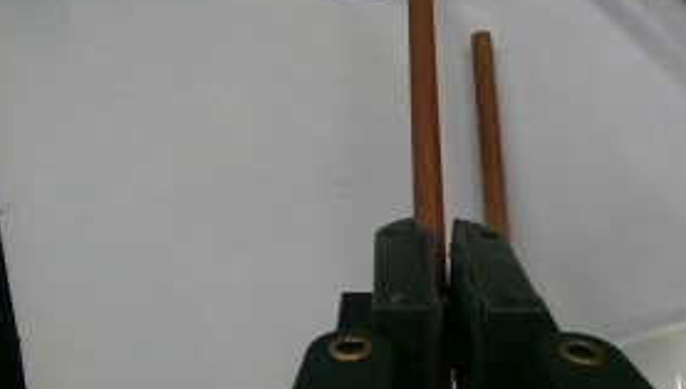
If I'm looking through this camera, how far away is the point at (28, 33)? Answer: Roughly 0.243 m.
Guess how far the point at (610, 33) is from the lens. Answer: Roughly 0.199 m.
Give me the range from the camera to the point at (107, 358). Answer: Roughly 0.157 m.
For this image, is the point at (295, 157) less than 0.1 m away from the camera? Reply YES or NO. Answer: NO.
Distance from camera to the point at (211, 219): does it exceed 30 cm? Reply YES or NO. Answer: NO.
